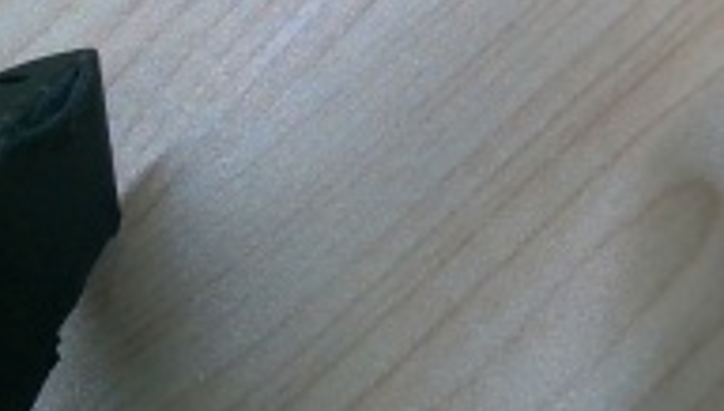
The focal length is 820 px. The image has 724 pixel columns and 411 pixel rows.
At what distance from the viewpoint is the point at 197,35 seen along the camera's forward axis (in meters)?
0.11

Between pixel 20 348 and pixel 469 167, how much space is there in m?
0.06

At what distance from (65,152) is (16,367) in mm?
21

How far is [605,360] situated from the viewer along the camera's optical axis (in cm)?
10.1

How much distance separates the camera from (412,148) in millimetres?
107

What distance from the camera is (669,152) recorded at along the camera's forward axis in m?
0.11

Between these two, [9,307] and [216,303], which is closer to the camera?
[9,307]

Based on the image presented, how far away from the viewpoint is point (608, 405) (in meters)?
0.10

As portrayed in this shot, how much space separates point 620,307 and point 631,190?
0.050ft

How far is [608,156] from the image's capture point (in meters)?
0.11

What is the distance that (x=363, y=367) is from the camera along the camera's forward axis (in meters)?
0.10

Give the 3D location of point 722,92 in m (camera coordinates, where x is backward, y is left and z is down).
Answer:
(-0.110, -0.049, -0.016)

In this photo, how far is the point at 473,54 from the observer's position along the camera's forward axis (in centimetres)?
11.1

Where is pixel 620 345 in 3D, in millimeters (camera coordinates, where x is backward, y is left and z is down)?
(-101, -31, 17)

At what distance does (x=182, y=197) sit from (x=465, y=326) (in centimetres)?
3.9

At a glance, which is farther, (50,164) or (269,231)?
(269,231)

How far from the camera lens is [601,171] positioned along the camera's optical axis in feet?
0.35

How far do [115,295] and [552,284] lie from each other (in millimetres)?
54

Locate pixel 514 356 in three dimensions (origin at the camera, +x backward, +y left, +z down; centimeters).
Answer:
(-10.1, -1.9, 1.8)

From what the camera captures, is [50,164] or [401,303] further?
[401,303]

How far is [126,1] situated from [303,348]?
5.5 cm
